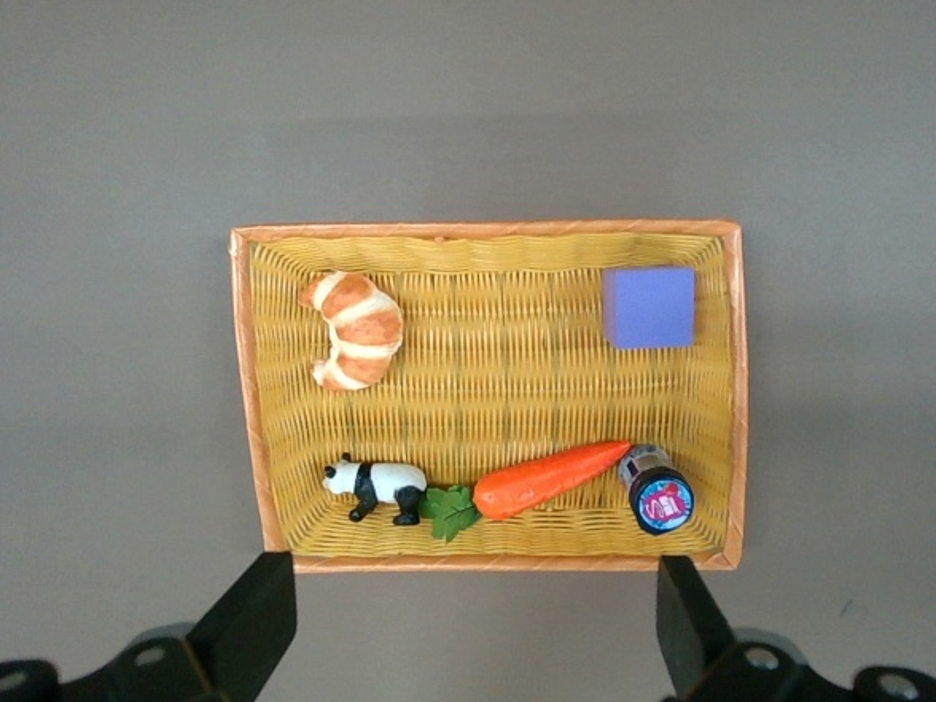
The along-axis distance from the fingertips to the yellow-orange tray at (249, 384) works out to 32 centimeters.
The alignment correction needed for the yellow-orange tray at (249, 384) in the gripper's frame is 20 centimeters left and 1 centimeter up.
